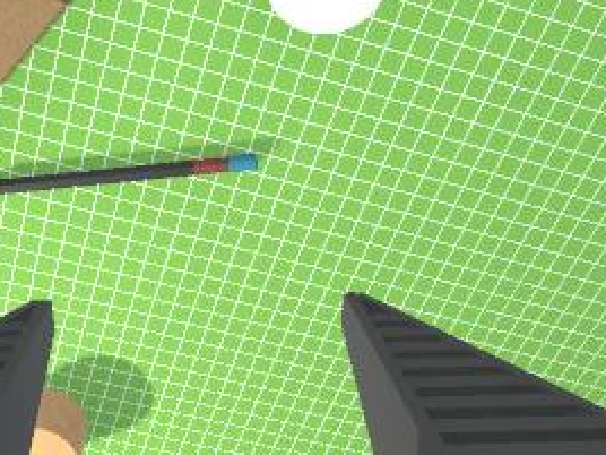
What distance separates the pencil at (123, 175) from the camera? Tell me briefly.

From where the picture was taken, the pencil at (123, 175) is about 28.0 cm away.

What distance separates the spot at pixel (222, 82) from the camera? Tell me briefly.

From where the picture was taken, the spot at pixel (222, 82) is about 27.2 cm away.

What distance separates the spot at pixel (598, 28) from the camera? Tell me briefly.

From where the picture was taken, the spot at pixel (598, 28) is about 28.5 cm away.

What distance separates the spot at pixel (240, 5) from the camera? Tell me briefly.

From where the picture was taken, the spot at pixel (240, 5) is about 25.7 cm away.

